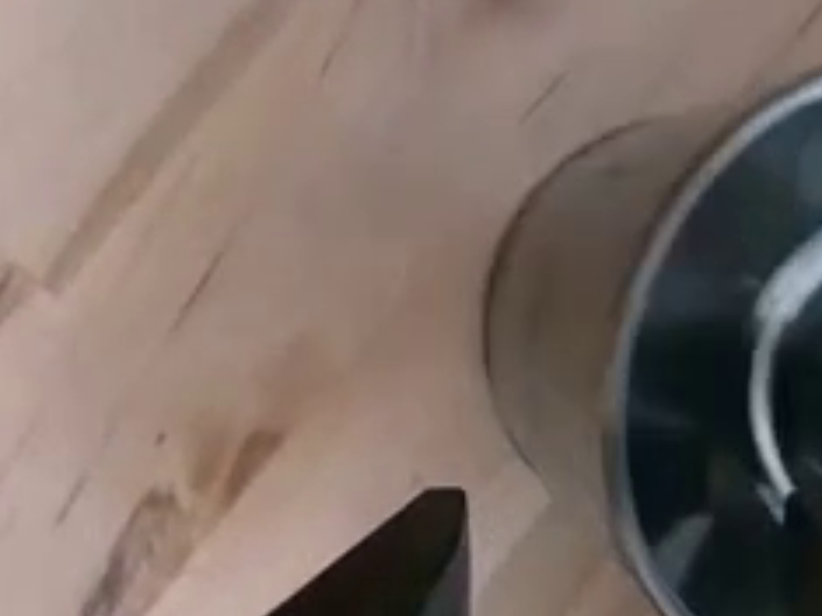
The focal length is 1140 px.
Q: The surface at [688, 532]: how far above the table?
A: Its height is 3.4 inches.
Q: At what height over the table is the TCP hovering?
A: I'd estimate 3.9 inches.
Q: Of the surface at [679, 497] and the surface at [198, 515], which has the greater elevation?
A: The surface at [679, 497] is higher.
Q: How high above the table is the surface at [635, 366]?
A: It's 3.4 inches up.
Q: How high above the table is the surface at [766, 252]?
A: It's 3.4 inches up.
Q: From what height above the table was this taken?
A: It's 7.9 inches up.
